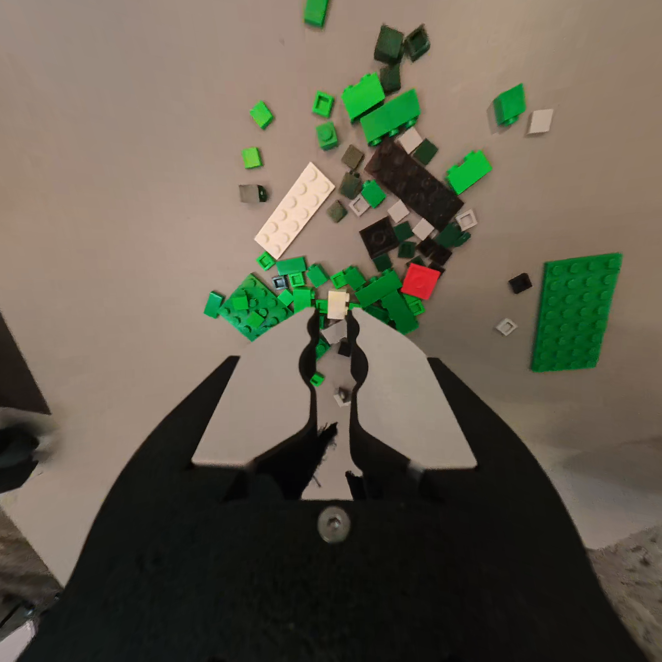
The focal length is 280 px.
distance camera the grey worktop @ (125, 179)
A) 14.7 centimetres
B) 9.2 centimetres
A
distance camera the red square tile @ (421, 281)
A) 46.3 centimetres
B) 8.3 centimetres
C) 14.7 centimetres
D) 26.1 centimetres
C
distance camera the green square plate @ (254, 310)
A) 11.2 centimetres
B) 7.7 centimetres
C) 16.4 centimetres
C
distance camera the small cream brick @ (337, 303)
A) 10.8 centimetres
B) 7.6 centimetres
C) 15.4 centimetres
C
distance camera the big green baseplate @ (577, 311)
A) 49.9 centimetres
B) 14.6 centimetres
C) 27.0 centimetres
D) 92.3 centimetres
B
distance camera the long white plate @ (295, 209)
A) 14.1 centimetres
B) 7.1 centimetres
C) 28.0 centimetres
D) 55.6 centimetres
A
